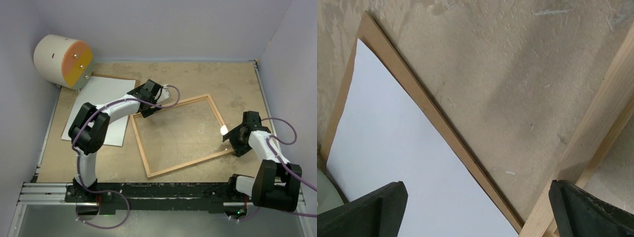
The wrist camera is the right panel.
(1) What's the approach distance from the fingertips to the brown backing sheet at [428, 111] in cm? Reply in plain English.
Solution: In the gripper's forward direction, the gap from the tips to the brown backing sheet at [428, 111] measures 8.6 cm.
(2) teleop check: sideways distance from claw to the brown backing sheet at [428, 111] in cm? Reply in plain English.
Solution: Laterally, the brown backing sheet at [428, 111] lies away from the gripper tips by 4.8 cm to the left.
